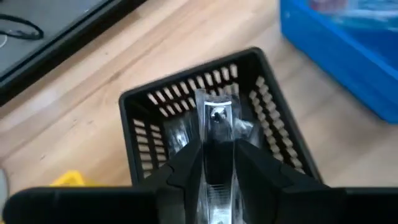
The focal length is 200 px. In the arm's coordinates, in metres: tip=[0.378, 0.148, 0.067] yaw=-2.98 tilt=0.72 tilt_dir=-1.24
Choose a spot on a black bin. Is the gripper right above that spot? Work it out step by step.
Black bin: pixel (140, 106)
Where the gripper would land: (219, 148)
Offset right in the image ≈ -0.064 m
Offset up in the image ≈ 0.042 m
Image right, in the arm's axes = (cos(yaw), sin(yaw)) = (cos(-2.98), sin(-2.98)) = (-0.987, -0.161)
Image up, in the arm's axes = (-sin(yaw), cos(yaw)) = (0.161, -0.987)
Move = offset right · image right + offset up · image up = -0.064 · (-0.987, -0.161) + 0.042 · (0.161, -0.987) = (0.070, -0.031) m
Goal = tip + move = (0.378, 0.148) + (0.070, -0.031) = (0.448, 0.117) m
Distance to move = √(0.070² + (-0.031)²) = 0.077 m
Lined up (within 0.02 m)? 0.077 ≥ 0.02, so no
